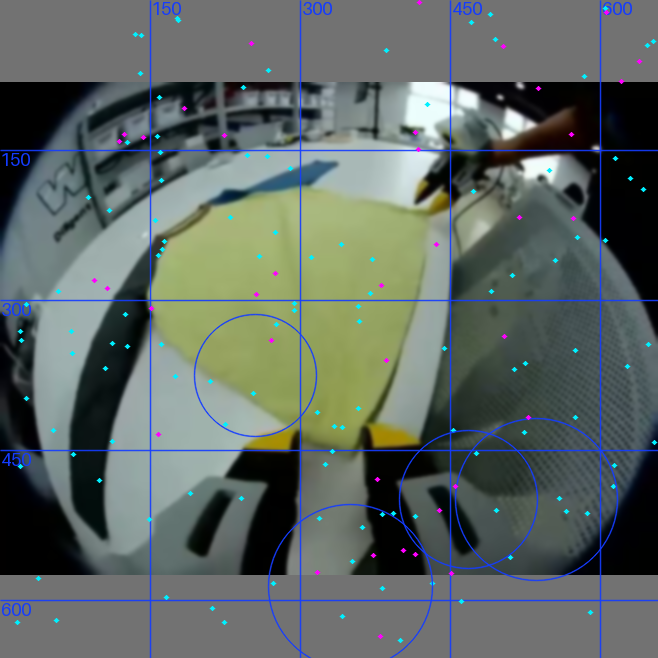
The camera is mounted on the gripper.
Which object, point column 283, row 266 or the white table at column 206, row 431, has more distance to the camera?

Point column 283, row 266.

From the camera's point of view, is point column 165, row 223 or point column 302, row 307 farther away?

Point column 165, row 223.

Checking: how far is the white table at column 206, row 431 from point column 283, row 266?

178 mm.

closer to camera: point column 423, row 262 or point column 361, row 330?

Point column 361, row 330.

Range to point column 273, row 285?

208 mm.

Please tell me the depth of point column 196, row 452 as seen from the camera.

117 mm.

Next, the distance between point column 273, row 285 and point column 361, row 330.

96 mm.

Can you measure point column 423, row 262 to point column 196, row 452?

297 mm.

